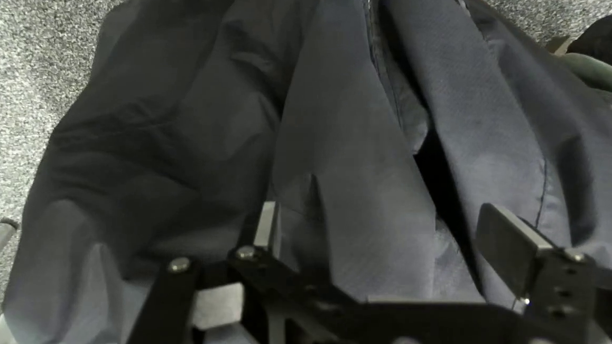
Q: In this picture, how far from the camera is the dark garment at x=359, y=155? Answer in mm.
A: 162 mm
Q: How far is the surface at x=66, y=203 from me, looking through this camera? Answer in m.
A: 0.205 m
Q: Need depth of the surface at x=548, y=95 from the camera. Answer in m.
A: 0.209 m
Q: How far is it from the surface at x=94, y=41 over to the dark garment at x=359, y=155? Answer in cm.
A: 83.0 cm
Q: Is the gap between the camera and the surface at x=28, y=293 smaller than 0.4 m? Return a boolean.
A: true
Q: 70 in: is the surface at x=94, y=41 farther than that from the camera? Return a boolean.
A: false
